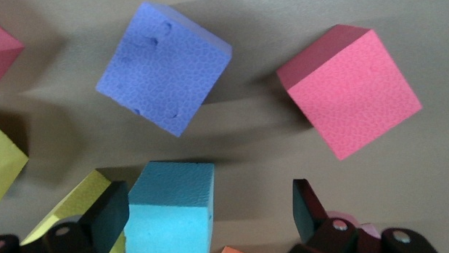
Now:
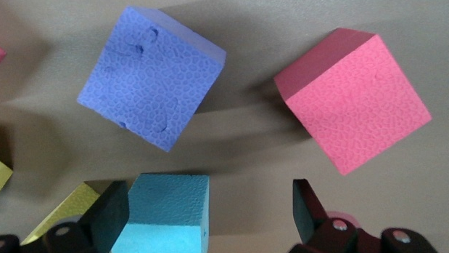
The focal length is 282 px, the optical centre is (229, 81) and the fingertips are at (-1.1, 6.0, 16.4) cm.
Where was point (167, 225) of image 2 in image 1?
[176, 206]
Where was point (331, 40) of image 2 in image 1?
[330, 35]
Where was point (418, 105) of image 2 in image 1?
[410, 95]
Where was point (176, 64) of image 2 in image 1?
[188, 55]
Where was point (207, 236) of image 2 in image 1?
[212, 220]
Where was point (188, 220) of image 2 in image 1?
[196, 202]
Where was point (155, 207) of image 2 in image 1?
[164, 191]
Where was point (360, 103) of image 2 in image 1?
[356, 93]
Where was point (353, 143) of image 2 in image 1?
[350, 130]
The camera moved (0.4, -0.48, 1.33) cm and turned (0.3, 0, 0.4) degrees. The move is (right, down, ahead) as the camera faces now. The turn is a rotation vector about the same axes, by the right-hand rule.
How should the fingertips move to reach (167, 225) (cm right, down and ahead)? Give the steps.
Match in image 1: (176, 206)
Lens distortion: small
Without the rotation = (176, 206) rotated by (-0.3, 0, -0.4) degrees = (177, 208)
Shift in y = 208 − 225 = -17 px
Pixels from centre = 208 − 81 = 127 px
Depth = (focal length × move down − pixels from centre × move ahead) / shift = (282 × (-0.48) − 127 × 1.33) / (-17) = (-135.36 − 168.91) / (-17) = -304.27 / (-17) = 17.9 cm
Right of the camera = (x − centre x) × depth / focal length = (167 − 229) × 17.9 / 282 = -3.9 cm
Down from the camera = (y − centre y) × depth / focal length = (225 − 81) × 17.9 / 282 = 9.1 cm
Offset = (right, down, depth) − fingertips = (-3.9, 9.1, 17.9) − (-1.1, 6.0, 16.4) = (-2.8, 3.1, 1.5) cm
Between the fingers? no
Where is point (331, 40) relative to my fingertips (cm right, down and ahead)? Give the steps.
Match in image 1: (330, 35)
Lens distortion: small
Without the rotation = (330, 35) rotated by (-0.3, 0, -0.4) degrees = (330, 36)
Shift in y = 36 − 40 = -4 px, too small to triangulate
Depth by eye ≈ 18.8 cm
Right of the camera = (x − centre x) × depth / focal length = (331 − 229) × 18.8 / 282 = 6.8 cm
Down from the camera = (y − centre y) × depth / focal length = (40 − 81) × 18.8 / 282 = -2.7 cm
Offset = (right, down, depth) − fingertips = (6.8, -2.7, 18.8) − (-1.1, 6.0, 16.4) = (7.9, -8.7, 2.4) cm
Between the fingers? no
